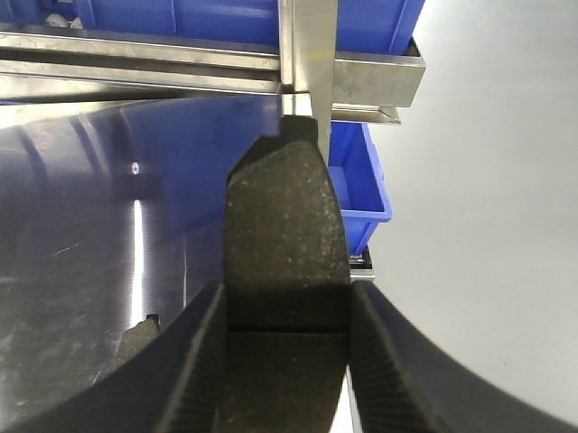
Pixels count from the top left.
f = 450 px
Find the real distance, not the image one, between the surface at (x=23, y=203) and the surface at (x=440, y=173). Measure in centimetres. Format: JSON
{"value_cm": 142.7}

Guess how far the surface at (x=23, y=203) is from the lens. Measure in centimetres. Format: JSON
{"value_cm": 43.6}

Tell me if the surface at (x=317, y=243) is farther away than the surface at (x=139, y=244). Format: JSON
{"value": false}

What's the length of the vector from the surface at (x=530, y=168) to the surface at (x=317, y=243)? Measure in centimetres. Format: JSON
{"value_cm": 175.3}

Which lies at the greater depth: the surface at (x=530, y=168) or the surface at (x=469, y=86)? Format: JSON
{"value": "surface at (x=469, y=86)"}

